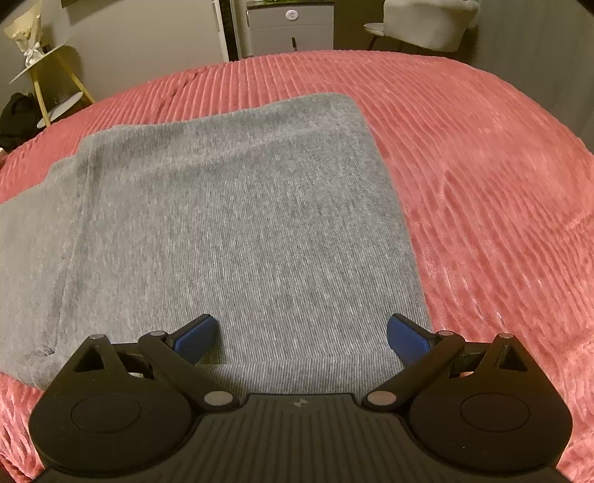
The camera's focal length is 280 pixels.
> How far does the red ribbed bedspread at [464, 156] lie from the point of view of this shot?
264 mm
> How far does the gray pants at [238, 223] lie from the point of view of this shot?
203 mm
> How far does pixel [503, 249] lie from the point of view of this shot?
199 mm
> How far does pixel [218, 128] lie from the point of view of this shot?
252 mm
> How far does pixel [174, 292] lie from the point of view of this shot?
180 mm
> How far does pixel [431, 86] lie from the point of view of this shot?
359 mm
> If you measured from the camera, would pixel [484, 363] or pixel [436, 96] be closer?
pixel [484, 363]
